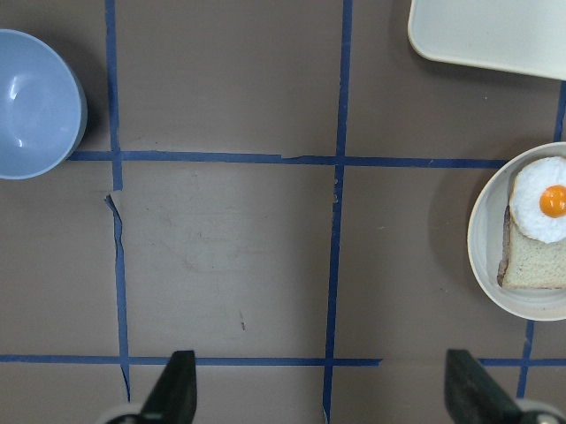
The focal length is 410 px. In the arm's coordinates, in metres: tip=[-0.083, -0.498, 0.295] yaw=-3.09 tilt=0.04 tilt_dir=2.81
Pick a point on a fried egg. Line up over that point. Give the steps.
Fried egg: pixel (537, 202)
Where the gripper would land: (287, 230)
Error right in the image ~ 0.265 m
Error up in the image ~ 0.027 m
Image right, in the arm's axes = (cos(yaw), sin(yaw)) = (cos(-3.09), sin(-3.09)) = (-0.999, -0.052)
Image up, in the arm's axes = (-sin(yaw), cos(yaw)) = (0.052, -0.999)
Move = error right * image right + error up * image up = 0.265 * (-0.999, -0.052) + 0.027 * (0.052, -0.999) = (-0.263, -0.041) m
New position = tip + move = (-0.083, -0.498) + (-0.263, -0.041) = (-0.346, -0.539) m
Length of the move = sqrt((-0.263)**2 + (-0.041)**2) = 0.266 m
Lined up already (within 0.02 m)? 0.266 >= 0.02, so no
